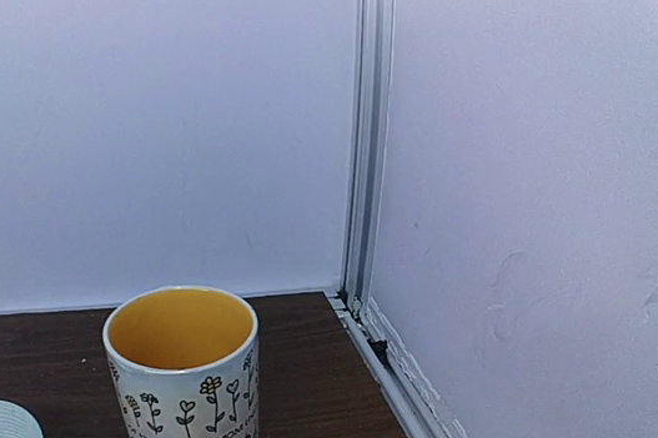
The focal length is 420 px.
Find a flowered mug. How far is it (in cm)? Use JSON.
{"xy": [185, 391], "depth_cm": 20.1}
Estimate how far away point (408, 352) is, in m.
0.438
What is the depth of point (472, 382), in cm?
32.5
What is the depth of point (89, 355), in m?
0.389
